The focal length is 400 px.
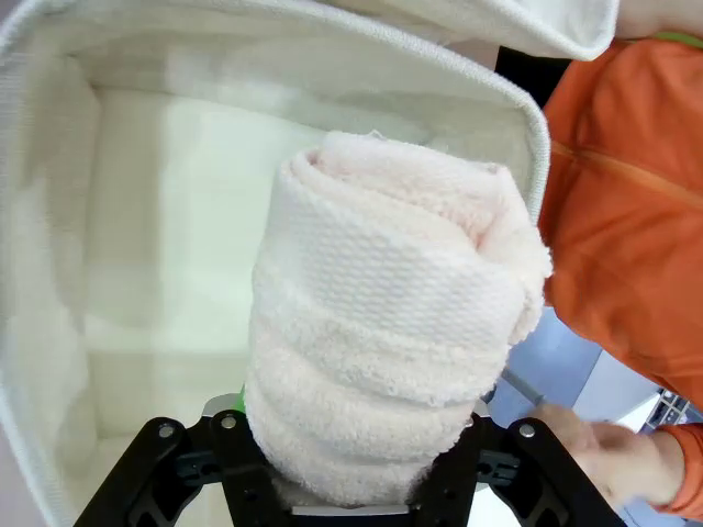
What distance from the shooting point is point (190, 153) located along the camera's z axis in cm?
20.5

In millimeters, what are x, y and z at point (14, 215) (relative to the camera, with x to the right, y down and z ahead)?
(-131, -22, 113)

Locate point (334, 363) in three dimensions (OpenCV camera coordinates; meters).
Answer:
(-0.004, 0.018, 0.076)

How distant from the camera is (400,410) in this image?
78 millimetres

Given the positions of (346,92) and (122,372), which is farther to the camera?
(122,372)

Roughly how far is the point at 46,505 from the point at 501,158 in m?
0.273

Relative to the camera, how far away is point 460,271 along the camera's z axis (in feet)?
0.222

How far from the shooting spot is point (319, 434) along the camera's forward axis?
0.080 m

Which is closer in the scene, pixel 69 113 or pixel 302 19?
pixel 302 19

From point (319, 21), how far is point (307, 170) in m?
0.067

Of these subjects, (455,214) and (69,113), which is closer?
(455,214)

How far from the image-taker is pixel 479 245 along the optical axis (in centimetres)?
7.9

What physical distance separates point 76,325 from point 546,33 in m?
0.280

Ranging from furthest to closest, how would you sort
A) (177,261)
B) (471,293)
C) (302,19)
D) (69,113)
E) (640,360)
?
(640,360) → (177,261) → (69,113) → (302,19) → (471,293)

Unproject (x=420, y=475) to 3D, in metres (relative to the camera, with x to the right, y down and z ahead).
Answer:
(0.016, 0.049, 0.087)

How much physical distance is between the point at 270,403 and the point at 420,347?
0.038m

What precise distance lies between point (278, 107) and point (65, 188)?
12.2 cm

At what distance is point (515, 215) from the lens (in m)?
0.083

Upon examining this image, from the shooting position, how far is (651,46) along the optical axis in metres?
0.279

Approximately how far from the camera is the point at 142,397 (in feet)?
0.794

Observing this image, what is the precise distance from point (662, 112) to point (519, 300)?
37.9 centimetres

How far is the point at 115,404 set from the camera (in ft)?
0.766

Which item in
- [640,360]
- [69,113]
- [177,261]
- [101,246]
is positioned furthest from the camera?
[640,360]
